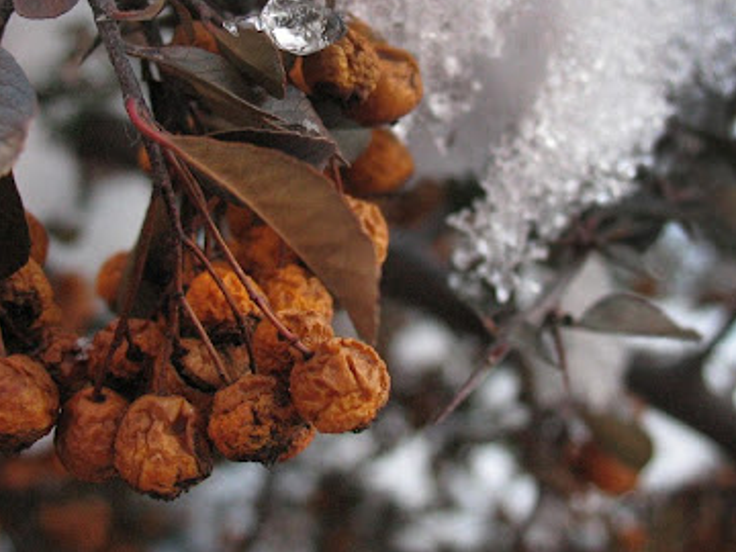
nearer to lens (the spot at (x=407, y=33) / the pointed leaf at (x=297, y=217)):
The pointed leaf at (x=297, y=217)
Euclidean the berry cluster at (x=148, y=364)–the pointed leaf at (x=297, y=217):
22 millimeters
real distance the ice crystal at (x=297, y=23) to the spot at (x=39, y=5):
18 millimeters
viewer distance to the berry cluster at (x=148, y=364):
100 millimeters
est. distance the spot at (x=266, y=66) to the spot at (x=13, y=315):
26 millimeters
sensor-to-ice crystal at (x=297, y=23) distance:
101 millimeters
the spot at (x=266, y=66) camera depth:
98 millimeters
